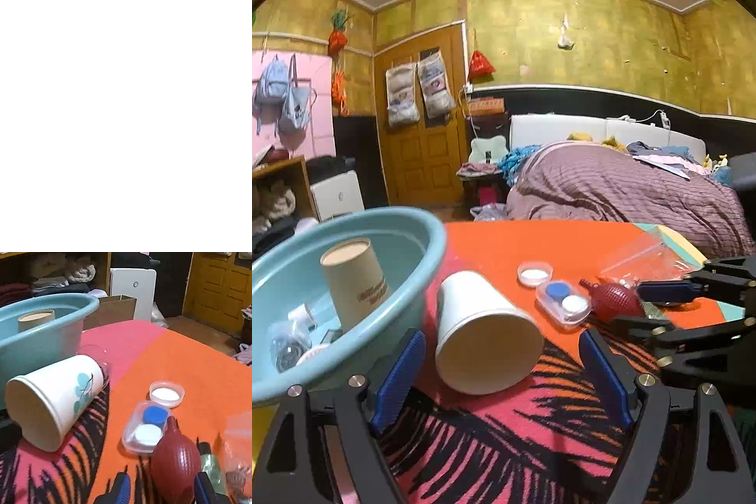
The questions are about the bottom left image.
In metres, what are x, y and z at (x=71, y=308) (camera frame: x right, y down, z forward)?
(-0.098, -0.125, 0.332)

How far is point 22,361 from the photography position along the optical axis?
0.186 metres

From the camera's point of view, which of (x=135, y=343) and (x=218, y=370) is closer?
(x=218, y=370)

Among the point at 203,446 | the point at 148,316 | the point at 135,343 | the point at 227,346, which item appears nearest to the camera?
the point at 203,446

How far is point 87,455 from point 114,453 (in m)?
0.025

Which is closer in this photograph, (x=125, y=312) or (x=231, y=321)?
(x=125, y=312)

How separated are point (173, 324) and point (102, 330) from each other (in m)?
2.100

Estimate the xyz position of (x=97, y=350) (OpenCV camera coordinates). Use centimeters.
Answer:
(-5.0, -4.9, 35.3)

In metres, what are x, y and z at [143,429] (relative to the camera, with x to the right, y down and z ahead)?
(0.016, 0.046, 0.178)

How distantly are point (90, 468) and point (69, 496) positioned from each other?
32mm

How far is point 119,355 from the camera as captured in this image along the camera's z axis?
335 millimetres

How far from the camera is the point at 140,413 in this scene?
0.196 meters

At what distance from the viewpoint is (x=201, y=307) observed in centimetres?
247.7

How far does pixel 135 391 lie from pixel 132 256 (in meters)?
1.420

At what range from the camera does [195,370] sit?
0.977 ft

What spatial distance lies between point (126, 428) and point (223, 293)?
2.526 meters

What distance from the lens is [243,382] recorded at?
0.909 ft

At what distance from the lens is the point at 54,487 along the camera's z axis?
0.142 m

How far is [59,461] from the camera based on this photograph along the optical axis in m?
0.165

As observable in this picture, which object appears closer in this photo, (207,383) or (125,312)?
(207,383)

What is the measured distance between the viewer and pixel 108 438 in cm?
18.8

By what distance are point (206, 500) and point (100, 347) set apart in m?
0.322

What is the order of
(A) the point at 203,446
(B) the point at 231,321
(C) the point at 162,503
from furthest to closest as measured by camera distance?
(B) the point at 231,321
(A) the point at 203,446
(C) the point at 162,503
